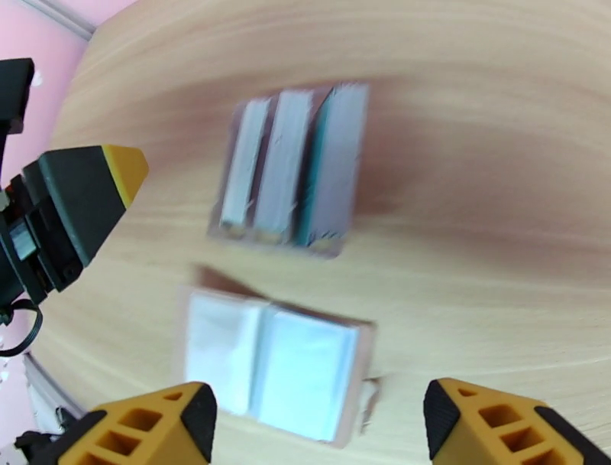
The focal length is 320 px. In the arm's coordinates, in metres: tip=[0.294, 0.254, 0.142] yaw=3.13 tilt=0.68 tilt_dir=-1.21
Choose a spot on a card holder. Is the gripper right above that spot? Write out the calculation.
Card holder: pixel (275, 367)
Spot straight below the gripper: (375, 336)
Gap right in the picture ≈ -0.076 m
Gap up in the picture ≈ -0.026 m
Picture right, in the arm's axes = (cos(yaw), sin(yaw)) = (cos(3.13), sin(3.13)) = (-1.000, 0.012)
Picture up, in the arm's axes = (-sin(yaw), cos(yaw)) = (-0.012, -1.000)
Move = gap right · picture right + gap up · picture up = -0.076 · (-1.000, 0.012) + (-0.026) · (-0.012, -1.000) = (0.076, 0.025) m
Target = tip + move = (0.294, 0.254) + (0.076, 0.025) = (0.370, 0.279) m
Distance to move = √(0.076² + 0.025²) = 0.080 m
Lined up (within 0.02 m)? 0.080 ≥ 0.02, so no
